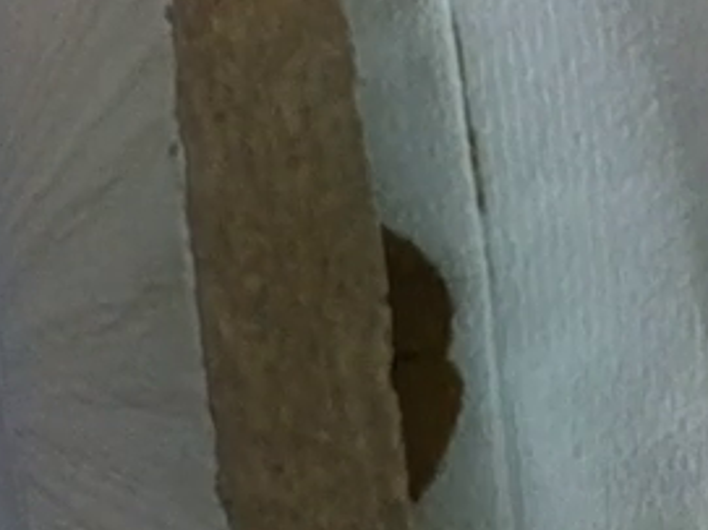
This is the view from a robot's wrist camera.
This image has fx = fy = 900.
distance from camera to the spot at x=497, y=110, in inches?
~3.4 inches

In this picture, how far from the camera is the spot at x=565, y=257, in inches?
~3.5 inches

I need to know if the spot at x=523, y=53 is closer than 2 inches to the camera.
no

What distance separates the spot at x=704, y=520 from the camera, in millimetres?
~88 millimetres

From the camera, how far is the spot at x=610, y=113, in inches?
~3.5 inches

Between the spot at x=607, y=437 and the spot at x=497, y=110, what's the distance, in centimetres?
~3.5 centimetres

